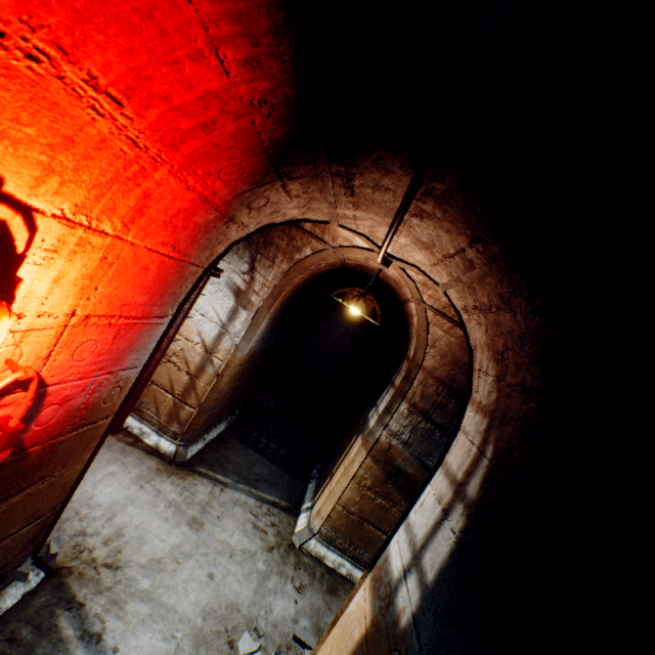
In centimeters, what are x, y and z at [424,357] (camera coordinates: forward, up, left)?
(353, -32, -104)

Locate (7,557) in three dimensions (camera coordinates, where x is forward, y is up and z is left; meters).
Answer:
(1.74, -1.22, 1.70)

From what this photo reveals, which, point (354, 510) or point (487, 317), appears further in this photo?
point (354, 510)

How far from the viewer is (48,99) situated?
2.34ft

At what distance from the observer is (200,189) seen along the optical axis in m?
1.30

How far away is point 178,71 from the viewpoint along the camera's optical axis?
806 mm

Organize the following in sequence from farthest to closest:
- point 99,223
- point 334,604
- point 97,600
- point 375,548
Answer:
1. point 375,548
2. point 334,604
3. point 97,600
4. point 99,223

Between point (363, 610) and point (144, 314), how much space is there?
1.84 m

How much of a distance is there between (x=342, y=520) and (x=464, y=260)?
3290 mm

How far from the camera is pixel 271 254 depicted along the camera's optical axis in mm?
3586

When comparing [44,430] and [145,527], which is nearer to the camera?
[44,430]

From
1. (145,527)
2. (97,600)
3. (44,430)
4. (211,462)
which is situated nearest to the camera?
(44,430)

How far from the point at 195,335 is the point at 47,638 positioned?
8.38 ft

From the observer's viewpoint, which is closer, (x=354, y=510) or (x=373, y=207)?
(x=373, y=207)

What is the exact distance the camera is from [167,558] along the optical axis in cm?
269

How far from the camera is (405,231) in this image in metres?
1.97

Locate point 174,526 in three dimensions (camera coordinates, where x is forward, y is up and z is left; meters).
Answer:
(3.00, -1.82, 1.40)

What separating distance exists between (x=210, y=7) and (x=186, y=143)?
17.0 inches

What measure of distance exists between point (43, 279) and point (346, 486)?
11.4 feet

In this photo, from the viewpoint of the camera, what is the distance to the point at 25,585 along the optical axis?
1.96 m

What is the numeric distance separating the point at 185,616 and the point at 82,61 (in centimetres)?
319

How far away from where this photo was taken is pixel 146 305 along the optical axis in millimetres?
1593

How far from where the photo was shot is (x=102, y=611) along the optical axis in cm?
213
